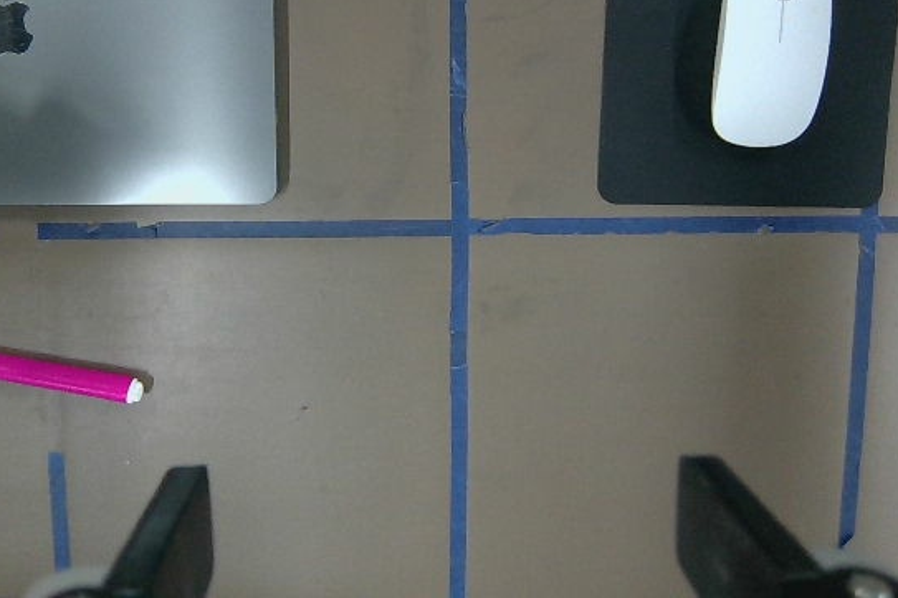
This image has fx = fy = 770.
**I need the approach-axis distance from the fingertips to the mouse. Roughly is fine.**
26 centimetres from the fingertips.

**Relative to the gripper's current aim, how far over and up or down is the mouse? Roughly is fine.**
Roughly 19 centimetres to the right and 12 centimetres up.

